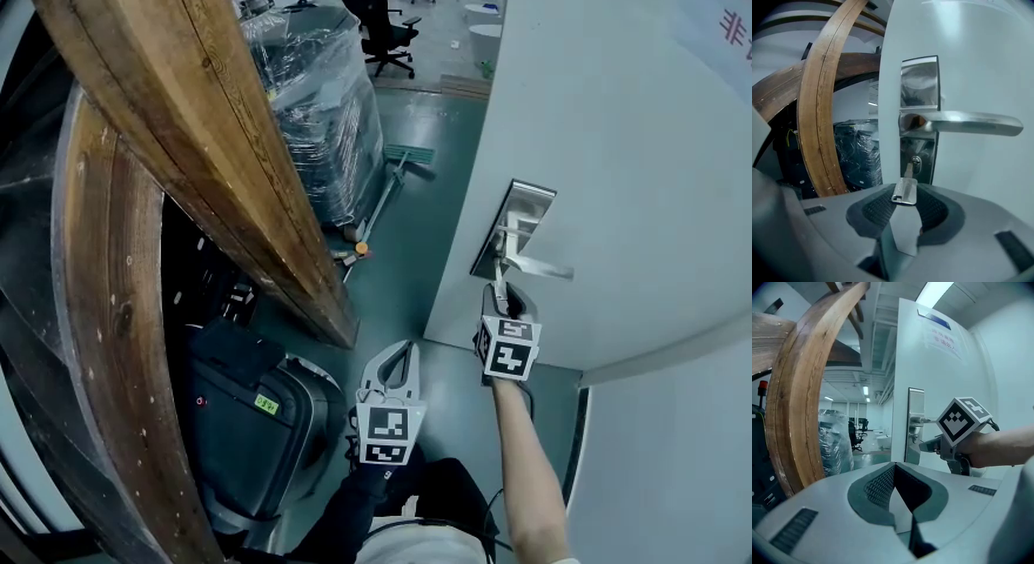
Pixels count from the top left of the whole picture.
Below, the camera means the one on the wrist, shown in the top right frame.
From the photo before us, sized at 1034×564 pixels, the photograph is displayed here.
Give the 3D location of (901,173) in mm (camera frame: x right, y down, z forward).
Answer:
(17, 68, 168)

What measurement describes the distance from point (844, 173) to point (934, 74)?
118.3cm

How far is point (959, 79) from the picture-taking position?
0.086 meters

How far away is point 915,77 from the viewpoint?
118 millimetres

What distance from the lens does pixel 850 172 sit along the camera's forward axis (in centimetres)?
88.0

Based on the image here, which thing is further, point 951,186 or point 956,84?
point 951,186

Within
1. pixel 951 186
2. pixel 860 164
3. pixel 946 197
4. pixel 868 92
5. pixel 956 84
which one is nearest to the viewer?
pixel 946 197

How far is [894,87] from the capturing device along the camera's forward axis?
148mm

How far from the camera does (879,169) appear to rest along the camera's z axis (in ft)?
2.905

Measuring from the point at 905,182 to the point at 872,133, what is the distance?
725 millimetres

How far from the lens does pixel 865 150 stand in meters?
0.786

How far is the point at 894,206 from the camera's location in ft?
0.290

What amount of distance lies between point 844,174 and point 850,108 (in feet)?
7.628

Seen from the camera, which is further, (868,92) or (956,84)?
(868,92)

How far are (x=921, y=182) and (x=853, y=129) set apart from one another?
0.726 metres

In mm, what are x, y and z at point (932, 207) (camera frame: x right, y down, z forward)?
(35, 65, 61)

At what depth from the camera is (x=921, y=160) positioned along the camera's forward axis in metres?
0.135
